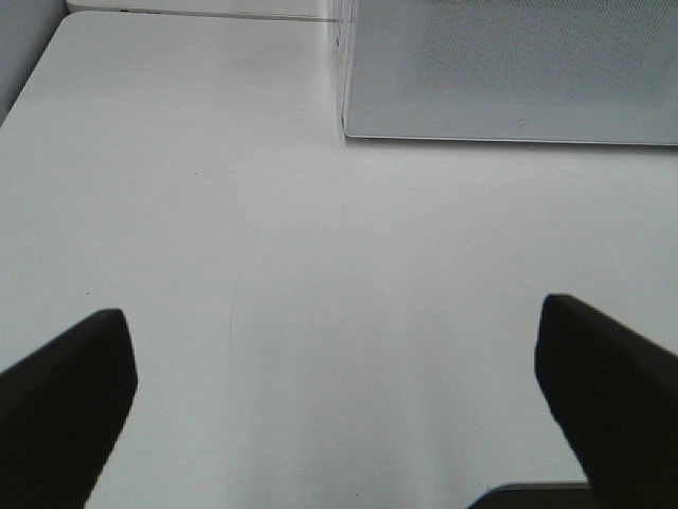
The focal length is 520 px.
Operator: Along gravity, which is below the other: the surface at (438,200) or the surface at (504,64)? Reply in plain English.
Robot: Of the surface at (438,200) and the surface at (504,64), the surface at (438,200) is lower.
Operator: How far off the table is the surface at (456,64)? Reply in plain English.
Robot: Relative to the table, the height of the surface at (456,64) is 3.8 in.
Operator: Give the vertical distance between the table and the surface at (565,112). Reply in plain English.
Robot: The surface at (565,112) is 1.9 in above the table.
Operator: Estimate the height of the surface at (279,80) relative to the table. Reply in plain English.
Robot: Measured up from the table, the surface at (279,80) is at 0.0 in.
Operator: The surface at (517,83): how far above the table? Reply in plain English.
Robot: The surface at (517,83) is 3.1 in above the table.
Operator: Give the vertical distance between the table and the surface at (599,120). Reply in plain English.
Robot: Relative to the table, the height of the surface at (599,120) is 1.6 in.
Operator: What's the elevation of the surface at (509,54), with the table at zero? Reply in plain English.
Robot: The surface at (509,54) is 4.3 in above the table.
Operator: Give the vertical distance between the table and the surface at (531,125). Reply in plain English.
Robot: The surface at (531,125) is 1.3 in above the table.
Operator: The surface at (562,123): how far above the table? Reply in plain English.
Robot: The surface at (562,123) is 1.4 in above the table.
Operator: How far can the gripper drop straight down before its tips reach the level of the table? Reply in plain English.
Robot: To bring its tips level with the table, the hand must descend 9.6 in.
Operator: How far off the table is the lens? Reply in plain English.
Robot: The camera is 14.0 in above the table.
